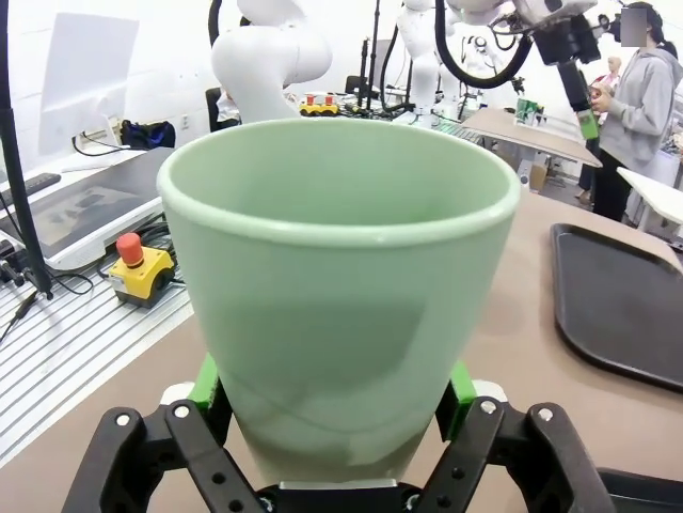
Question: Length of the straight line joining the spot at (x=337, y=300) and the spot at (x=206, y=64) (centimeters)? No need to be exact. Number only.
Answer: 327

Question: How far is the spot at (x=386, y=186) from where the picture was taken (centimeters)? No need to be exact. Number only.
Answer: 12

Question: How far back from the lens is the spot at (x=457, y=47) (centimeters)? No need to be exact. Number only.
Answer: 313

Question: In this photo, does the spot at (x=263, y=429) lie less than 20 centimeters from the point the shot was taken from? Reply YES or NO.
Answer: YES

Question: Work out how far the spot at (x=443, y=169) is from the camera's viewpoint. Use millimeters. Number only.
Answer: 109

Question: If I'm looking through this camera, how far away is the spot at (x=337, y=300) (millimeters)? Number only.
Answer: 62

